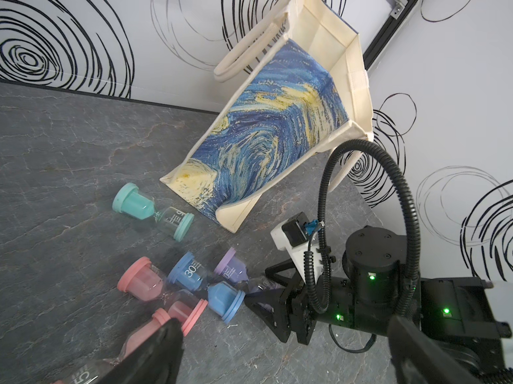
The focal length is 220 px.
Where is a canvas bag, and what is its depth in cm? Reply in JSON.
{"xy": [300, 106], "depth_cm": 28.8}
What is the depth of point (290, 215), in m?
0.503
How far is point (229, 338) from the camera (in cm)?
30.5
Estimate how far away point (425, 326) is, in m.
0.223
